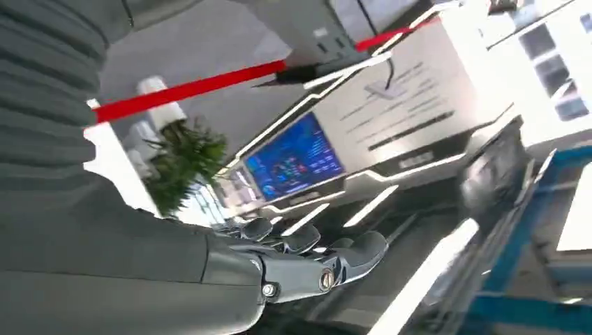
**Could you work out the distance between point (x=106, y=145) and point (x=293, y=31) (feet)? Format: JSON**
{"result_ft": 6.1}

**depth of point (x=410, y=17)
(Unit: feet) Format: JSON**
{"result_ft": 16.0}

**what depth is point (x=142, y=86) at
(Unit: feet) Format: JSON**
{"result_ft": 8.5}

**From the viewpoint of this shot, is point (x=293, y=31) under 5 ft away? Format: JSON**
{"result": true}

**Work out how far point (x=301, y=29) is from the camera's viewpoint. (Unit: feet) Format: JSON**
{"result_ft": 3.6}

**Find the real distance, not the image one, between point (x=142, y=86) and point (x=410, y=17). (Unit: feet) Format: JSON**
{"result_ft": 14.1}

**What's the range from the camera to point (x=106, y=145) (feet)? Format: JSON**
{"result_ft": 7.4}

